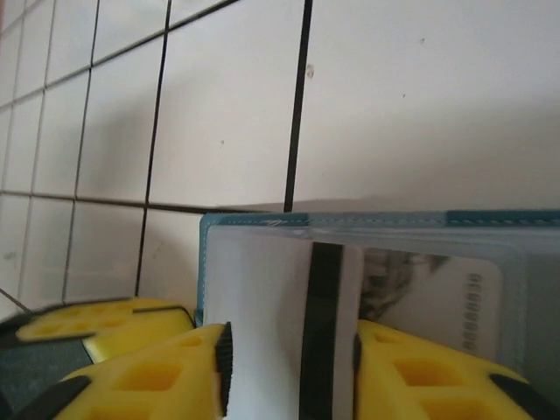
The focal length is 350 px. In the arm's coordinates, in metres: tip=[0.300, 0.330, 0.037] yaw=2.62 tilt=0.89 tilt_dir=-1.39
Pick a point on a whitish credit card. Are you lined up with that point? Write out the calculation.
Whitish credit card: at (262, 306)
Spot straight below the gripper: (294, 339)
Gap right in the image: about -0.015 m
Gap up in the image: about 0.008 m
Image right, in the arm's axes = (cos(yaw), sin(yaw)) = (cos(2.62), sin(2.62)) = (-0.867, 0.498)
Image up, in the arm's axes = (-sin(yaw), cos(yaw)) = (-0.498, -0.867)
Move = gap right * image right + gap up * image up = -0.015 * (-0.867, 0.498) + 0.008 * (-0.498, -0.867) = (0.009, -0.014) m
New position = tip + move = (0.300, 0.330) + (0.009, -0.014) = (0.309, 0.316) m
Length of the move = sqrt(0.009^2 + (-0.014)^2) = 0.017 m
Lined up (within 0.02 m)? 0.017 < 0.02, so yes
